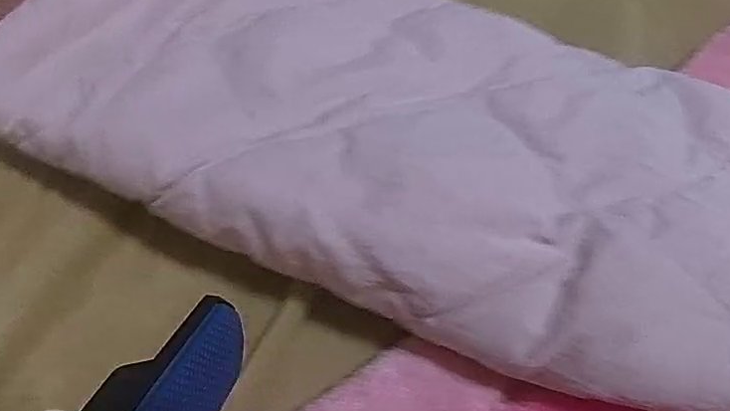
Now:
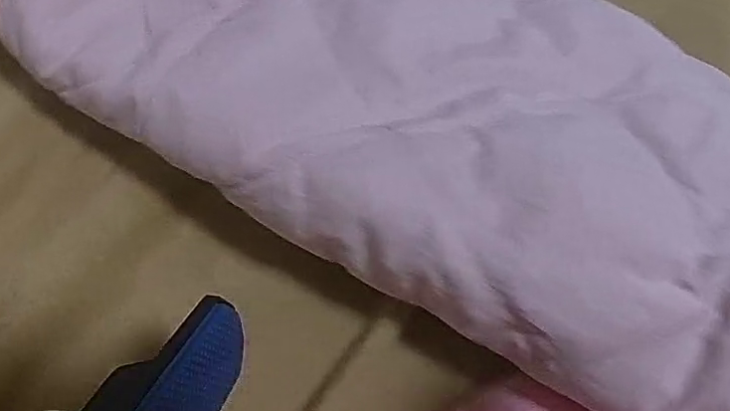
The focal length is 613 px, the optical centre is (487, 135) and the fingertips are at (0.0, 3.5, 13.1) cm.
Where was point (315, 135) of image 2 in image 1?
[212, 151]
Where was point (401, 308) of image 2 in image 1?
[303, 288]
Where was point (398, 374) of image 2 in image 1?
[307, 344]
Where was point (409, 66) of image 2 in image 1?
[289, 86]
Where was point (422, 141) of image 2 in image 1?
[298, 145]
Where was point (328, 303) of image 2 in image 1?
[251, 293]
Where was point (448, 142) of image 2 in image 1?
[319, 143]
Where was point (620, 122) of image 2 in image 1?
[483, 109]
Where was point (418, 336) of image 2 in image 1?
[322, 311]
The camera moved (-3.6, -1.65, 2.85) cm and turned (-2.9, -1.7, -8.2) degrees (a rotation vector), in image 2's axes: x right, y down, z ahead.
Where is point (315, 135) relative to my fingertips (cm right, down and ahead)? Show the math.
In image 1: (212, 151)
Lens distortion: too large to triangulate
Estimated depth ≈ 15.2 cm
Right of the camera = (x − centre x) × depth ÷ focal length = (315 − 487) × 15.2 ÷ 613 = -4.3 cm
Down from the camera = (y − centre y) × depth ÷ focal length = (135 − 135) × 15.2 ÷ 613 = 0.0 cm
From the fingertips = (right, down, depth) − fingertips = (-4.3, 0.0, 15.2) − (0.0, 3.5, 13.1) = (-4.3, -3.5, 2.1) cm
Between the fingers? no
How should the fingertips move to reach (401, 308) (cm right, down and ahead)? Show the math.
In image 1: (303, 288)
Lens distortion: too large to triangulate
Estimated depth ≈ 17.1 cm
Right of the camera ≈ -2.5 cm
Down from the camera ≈ 5.0 cm
From the fingertips = (right, down, depth) − fingertips = (-2.5, 5.0, 17.1) − (0.0, 3.5, 13.1) = (-2.5, 1.5, 4.0) cm
Between the fingers? no
